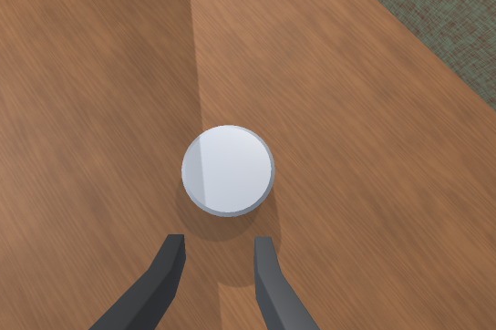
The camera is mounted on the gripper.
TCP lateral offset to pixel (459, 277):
right: 22.0cm
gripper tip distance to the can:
9.2cm
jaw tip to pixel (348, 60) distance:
25.8cm
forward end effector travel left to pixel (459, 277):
7.1cm
